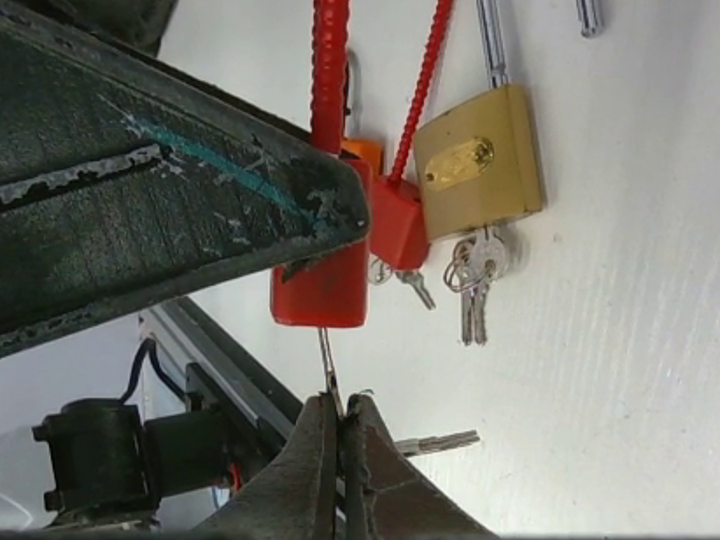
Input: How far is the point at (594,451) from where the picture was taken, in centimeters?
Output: 23.1 cm
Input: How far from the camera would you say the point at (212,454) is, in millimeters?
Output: 513 mm
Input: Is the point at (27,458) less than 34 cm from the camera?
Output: No
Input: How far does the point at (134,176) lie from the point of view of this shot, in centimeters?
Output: 11.2 cm
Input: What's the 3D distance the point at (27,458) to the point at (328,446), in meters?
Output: 0.405 m
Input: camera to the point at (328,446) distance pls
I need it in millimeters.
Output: 108 mm
